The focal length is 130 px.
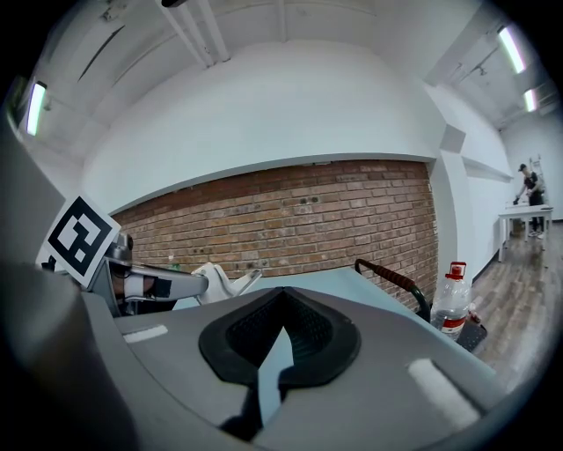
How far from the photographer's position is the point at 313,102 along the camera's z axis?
2.136 ft

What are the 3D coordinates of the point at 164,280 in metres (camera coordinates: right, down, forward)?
(-0.122, 0.059, 0.104)

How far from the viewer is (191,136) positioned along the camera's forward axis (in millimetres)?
701

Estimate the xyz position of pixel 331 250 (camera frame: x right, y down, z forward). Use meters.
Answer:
(0.291, 0.162, 0.753)

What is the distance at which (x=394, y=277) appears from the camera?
13.52 inches

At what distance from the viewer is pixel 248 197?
0.795m

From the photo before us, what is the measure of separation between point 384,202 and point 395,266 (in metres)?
0.445

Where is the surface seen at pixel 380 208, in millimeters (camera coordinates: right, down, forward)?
(635, -97, 742)

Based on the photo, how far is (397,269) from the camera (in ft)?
2.358

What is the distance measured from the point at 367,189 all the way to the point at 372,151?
235 millimetres

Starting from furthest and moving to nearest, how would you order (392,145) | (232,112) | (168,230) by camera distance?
(168,230)
(232,112)
(392,145)

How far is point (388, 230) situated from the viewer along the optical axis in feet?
2.407

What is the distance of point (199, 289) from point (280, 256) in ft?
2.138

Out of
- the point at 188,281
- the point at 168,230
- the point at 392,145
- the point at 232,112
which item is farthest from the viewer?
the point at 168,230

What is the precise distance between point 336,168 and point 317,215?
326 mm

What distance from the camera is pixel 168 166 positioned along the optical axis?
706mm

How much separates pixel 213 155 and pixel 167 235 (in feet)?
2.284

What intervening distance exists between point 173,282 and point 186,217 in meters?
0.906

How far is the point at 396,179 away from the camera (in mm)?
737

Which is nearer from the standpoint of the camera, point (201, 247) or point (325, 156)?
point (325, 156)

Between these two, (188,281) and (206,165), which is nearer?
(188,281)

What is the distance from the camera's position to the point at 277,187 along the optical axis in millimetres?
786

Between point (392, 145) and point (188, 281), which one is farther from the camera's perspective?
point (392, 145)
